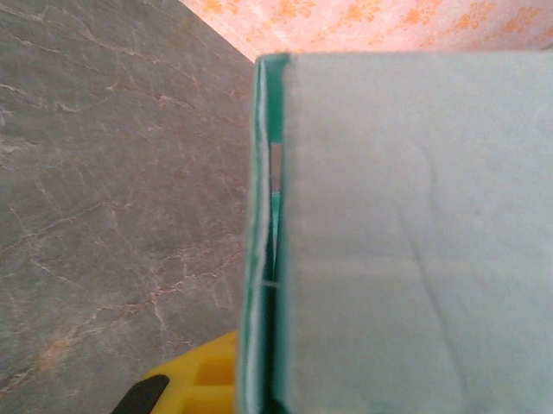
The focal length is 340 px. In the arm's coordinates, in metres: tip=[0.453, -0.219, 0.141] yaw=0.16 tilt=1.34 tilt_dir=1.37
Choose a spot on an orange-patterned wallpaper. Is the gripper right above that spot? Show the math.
Orange-patterned wallpaper: at (260, 26)
Going straight down, the gripper lands at: (44, 390)
Error right in the image ≈ 0.062 m
Error up in the image ≈ 0.422 m
Image right, in the arm's axes = (cos(yaw), sin(yaw)) = (cos(0.16), sin(0.16)) = (0.987, 0.159)
Image up, in the arm's axes = (-sin(yaw), cos(yaw)) = (-0.159, 0.987)
Move = error right × image right + error up × image up = 0.062 × (0.987, 0.159) + 0.422 × (-0.159, 0.987) = (-0.006, 0.426) m
Goal = tip + move = (0.453, -0.219) + (-0.006, 0.426) = (0.447, 0.207) m
Length of the move = √((-0.006)² + 0.426²) = 0.426 m
Lined up (within 0.02 m)? 0.426 ≥ 0.02, so no
